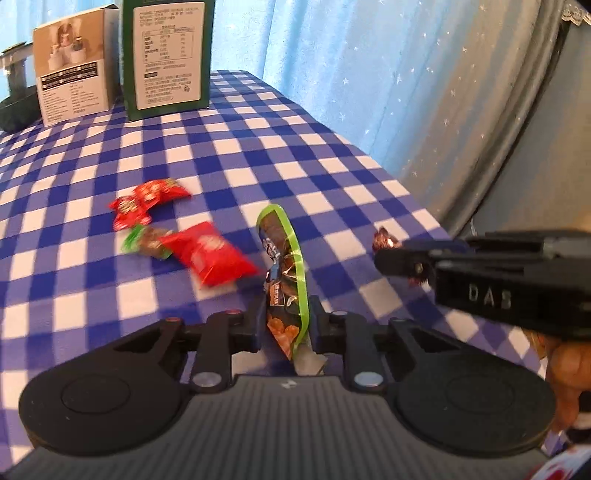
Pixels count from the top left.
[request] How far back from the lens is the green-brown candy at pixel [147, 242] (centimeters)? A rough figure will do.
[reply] 18 centimetres.
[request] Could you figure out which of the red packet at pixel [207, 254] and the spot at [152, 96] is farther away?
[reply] The spot at [152, 96].
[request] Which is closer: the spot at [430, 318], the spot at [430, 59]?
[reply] The spot at [430, 318].
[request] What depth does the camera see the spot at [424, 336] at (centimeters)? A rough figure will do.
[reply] 8 centimetres.
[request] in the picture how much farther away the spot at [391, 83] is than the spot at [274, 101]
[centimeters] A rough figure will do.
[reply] 24 centimetres.
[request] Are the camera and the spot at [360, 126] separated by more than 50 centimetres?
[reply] Yes.
